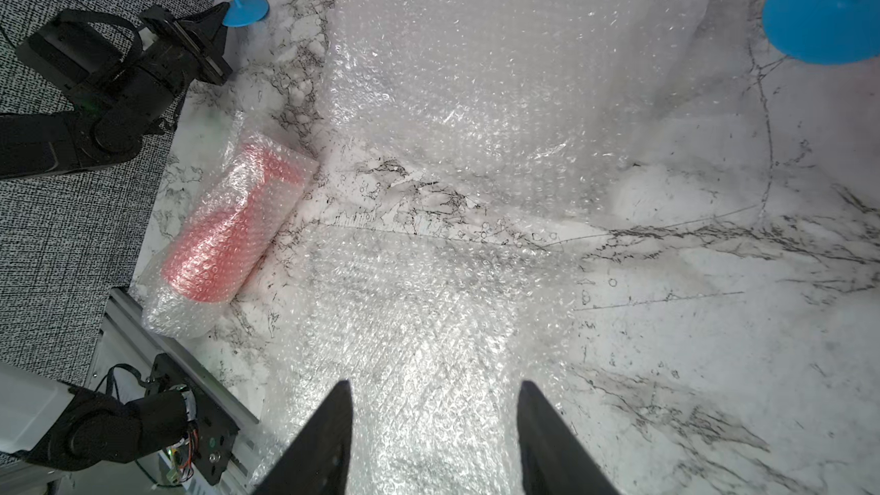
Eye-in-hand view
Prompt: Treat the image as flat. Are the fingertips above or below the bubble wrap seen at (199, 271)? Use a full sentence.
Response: In the image, the fingertips are below the bubble wrap seen at (199, 271).

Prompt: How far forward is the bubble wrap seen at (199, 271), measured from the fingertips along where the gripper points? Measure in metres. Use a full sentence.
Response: Depth-wise, along the approach, the bubble wrap seen at (199, 271) lies in front of the fingers by 0.255m.

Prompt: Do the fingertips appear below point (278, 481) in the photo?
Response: No.

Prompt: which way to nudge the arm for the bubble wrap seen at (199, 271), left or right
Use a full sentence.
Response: From the hand's current position, the bubble wrap seen at (199, 271) is to the left.

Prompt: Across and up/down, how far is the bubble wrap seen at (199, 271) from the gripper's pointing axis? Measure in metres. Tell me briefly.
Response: Shift 0.272m to the left and 0.143m down.

